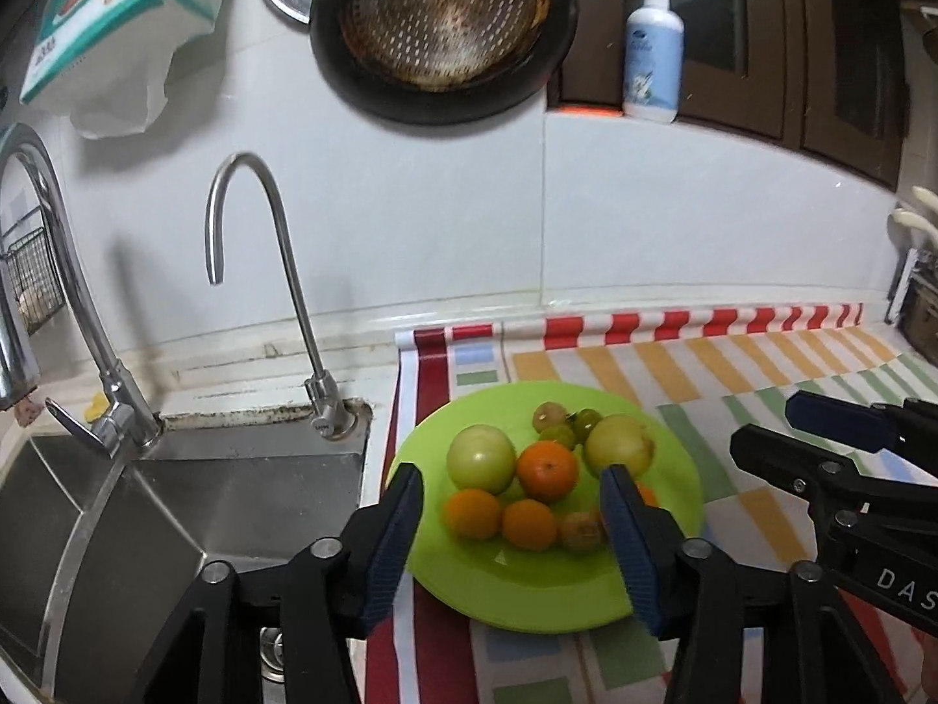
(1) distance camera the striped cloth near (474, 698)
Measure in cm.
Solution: 15.6 cm
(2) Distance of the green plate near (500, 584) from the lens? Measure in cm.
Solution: 20.5 cm
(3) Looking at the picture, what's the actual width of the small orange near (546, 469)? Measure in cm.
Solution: 4.1 cm
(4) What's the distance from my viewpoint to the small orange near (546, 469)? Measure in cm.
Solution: 24.8 cm
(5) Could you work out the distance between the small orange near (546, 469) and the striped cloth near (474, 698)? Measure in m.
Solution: 0.148 m
